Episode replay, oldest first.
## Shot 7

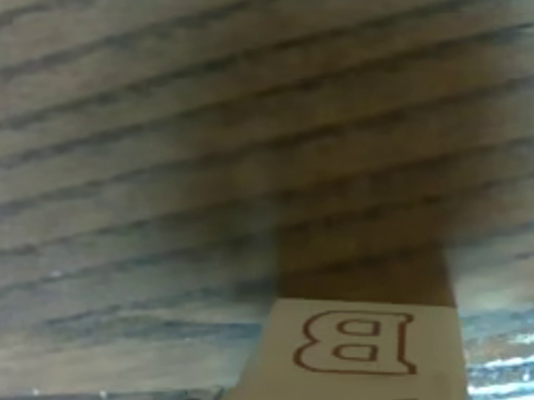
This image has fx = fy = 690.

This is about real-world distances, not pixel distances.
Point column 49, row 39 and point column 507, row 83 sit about 2.8 inches from each other.
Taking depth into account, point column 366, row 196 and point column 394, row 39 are 1.0 inches apart.
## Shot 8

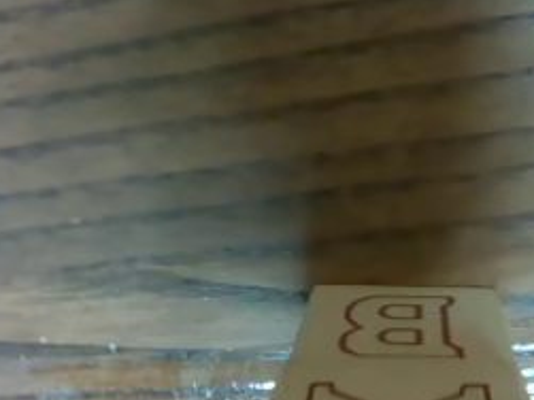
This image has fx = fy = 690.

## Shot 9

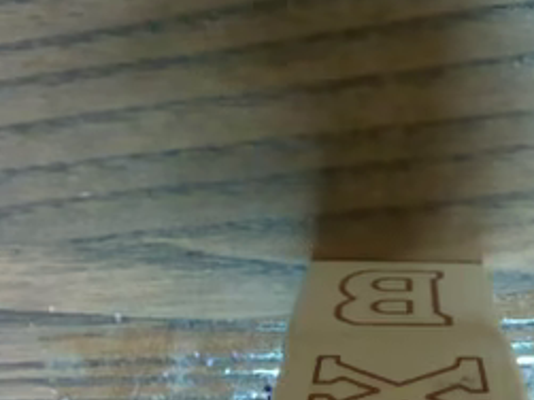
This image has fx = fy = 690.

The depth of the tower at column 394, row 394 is 3.1 inches.
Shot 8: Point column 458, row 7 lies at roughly 3.9 inches from the camera.
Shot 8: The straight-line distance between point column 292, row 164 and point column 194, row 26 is 1.0 inches.
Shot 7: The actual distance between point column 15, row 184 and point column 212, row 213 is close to 1.2 inches.
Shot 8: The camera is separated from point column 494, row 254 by 4.3 inches.
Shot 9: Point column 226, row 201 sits 4.8 inches from the camera.
